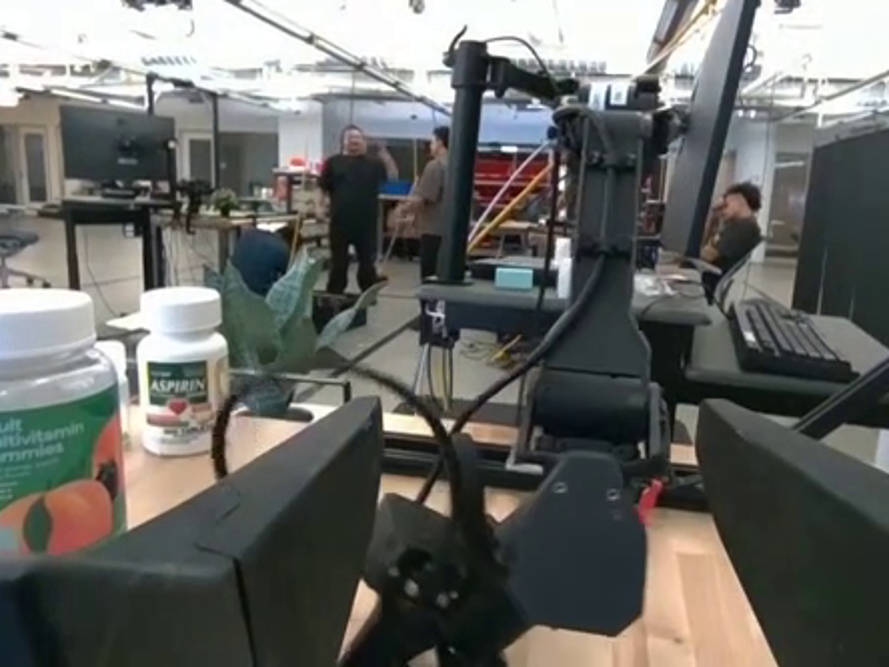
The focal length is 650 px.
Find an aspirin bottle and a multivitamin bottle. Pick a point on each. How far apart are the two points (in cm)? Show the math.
Aspirin bottle: pixel (183, 371), depth ≈ 37.3 cm
Multivitamin bottle: pixel (17, 427), depth ≈ 22.2 cm
Difference across the image ≈ 1.3 cm
Depth difference = 37.3 − 22.2 = 15.1 cm
Distance = √(difference across the image² + depth difference²) = √(1.3² + 15.1²) = 15.2 cm
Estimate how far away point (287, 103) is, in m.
5.088
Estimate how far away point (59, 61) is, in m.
4.872
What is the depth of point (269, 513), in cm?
6.7
